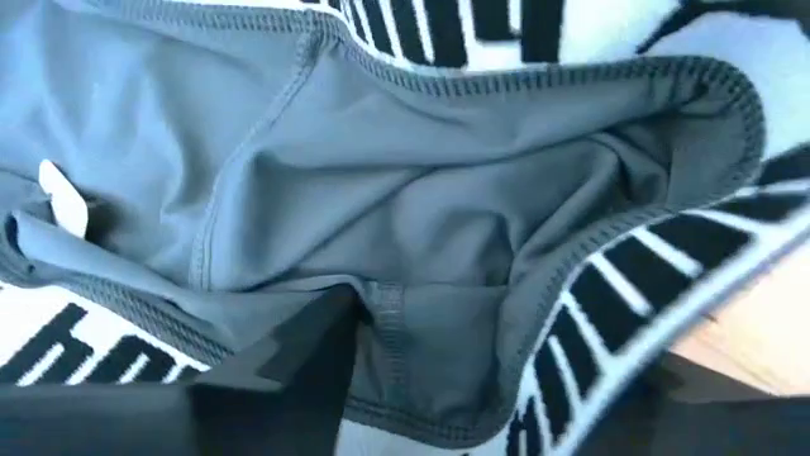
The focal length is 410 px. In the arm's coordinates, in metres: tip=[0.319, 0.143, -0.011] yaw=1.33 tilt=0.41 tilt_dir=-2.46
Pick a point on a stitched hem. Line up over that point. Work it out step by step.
Stitched hem: pixel (385, 310)
Where the gripper would land: (446, 301)
Offset right in the picture: about -0.016 m
Offset up in the picture: about -0.003 m
Picture right, in the arm's axes = (cos(yaw), sin(yaw)) = (cos(1.33), sin(1.33)) = (0.238, 0.971)
Picture up, in the arm's axes = (-sin(yaw), cos(yaw)) = (-0.971, 0.238)
Move = offset right * picture right + offset up * picture up = -0.016 * (0.238, 0.971) + (-0.003) * (-0.971, 0.238) = (-0.001, -0.016) m
Target = tip + move = (0.319, 0.143) + (-0.001, -0.016) = (0.318, 0.127) m
Length of the move = sqrt((-0.001)^2 + (-0.016)^2) = 0.016 m
Lined up before moving (within 0.02 m)? 0.016 < 0.02, so yes
